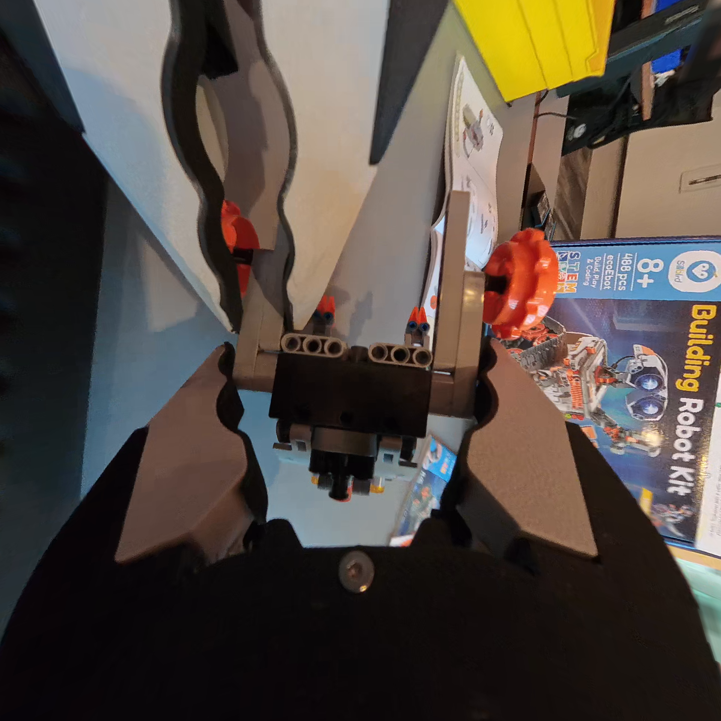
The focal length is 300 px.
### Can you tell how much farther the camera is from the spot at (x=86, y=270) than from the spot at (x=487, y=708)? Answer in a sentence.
It's 7.9 cm deeper.

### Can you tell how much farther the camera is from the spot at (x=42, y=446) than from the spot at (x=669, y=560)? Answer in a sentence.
It's 5.5 cm deeper.

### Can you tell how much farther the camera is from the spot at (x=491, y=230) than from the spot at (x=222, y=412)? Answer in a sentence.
It's 27.9 cm deeper.

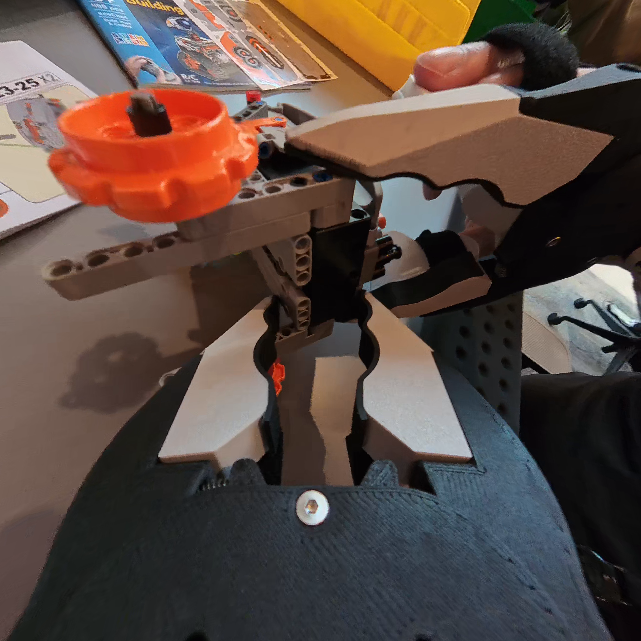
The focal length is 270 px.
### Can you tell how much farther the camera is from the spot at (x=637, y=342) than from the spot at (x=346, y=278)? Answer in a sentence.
It's 134.4 cm deeper.

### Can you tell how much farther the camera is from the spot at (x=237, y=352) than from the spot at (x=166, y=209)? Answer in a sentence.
It's 4.0 cm deeper.

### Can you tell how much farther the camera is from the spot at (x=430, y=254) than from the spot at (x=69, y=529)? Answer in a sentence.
It's 10.9 cm deeper.

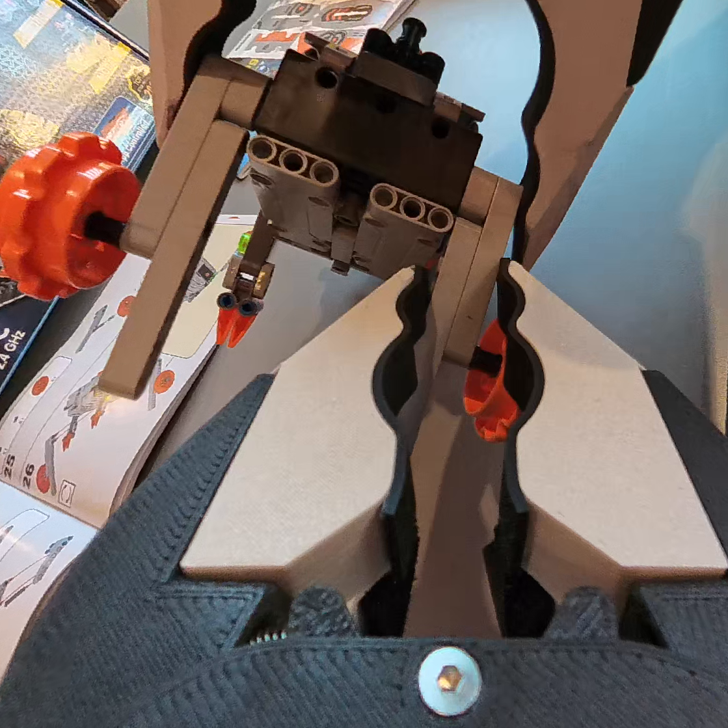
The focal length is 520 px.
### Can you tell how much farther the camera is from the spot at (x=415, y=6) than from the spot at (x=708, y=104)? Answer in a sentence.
It's 15.2 cm deeper.

